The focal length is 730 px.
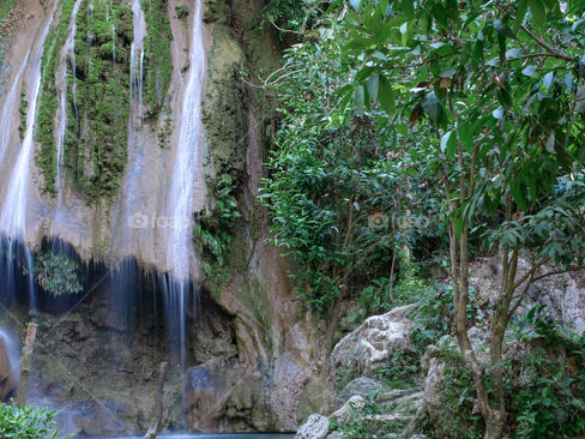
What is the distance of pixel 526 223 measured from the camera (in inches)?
273

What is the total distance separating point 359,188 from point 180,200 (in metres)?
4.02

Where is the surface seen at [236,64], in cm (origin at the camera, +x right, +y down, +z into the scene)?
(-126, -363, 1747)

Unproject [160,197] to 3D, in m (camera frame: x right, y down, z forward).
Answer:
(-2.79, -0.46, 16.00)

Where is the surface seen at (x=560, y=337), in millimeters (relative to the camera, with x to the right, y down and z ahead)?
(2897, 1277, 7574)

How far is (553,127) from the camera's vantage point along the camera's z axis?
329cm

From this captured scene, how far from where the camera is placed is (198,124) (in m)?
16.6

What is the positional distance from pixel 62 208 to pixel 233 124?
4.07m

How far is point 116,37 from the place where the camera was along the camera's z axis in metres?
17.1

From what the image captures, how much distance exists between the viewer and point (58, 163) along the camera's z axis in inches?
628

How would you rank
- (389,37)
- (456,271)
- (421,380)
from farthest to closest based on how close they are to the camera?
(421,380) > (456,271) > (389,37)

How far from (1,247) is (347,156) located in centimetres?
704

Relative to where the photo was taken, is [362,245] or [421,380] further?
[362,245]

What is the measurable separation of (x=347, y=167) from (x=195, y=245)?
12.1 ft

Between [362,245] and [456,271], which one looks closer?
[456,271]

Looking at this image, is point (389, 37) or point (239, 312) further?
point (239, 312)

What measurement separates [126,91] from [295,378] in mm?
7390

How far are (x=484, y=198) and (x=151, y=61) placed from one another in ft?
47.8

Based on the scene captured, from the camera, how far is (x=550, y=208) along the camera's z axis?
22.0 feet

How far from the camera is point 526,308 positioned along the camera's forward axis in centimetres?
1111

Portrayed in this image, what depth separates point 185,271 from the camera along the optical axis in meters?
15.5

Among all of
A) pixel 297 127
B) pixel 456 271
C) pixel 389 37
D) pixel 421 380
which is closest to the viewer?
pixel 389 37

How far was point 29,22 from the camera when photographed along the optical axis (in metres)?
18.1
